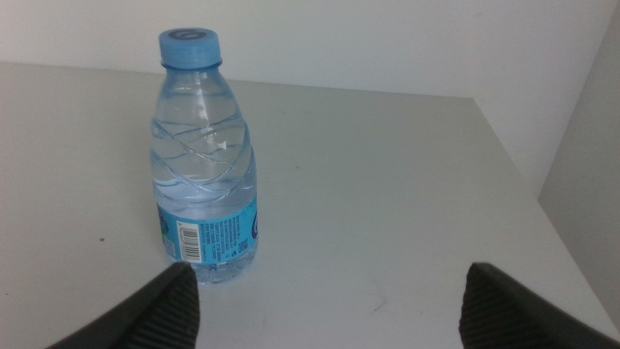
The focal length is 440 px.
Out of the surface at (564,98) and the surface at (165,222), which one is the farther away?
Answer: surface at (564,98)
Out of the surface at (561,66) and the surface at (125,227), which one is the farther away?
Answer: surface at (561,66)
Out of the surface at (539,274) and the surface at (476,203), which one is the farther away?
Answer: surface at (476,203)
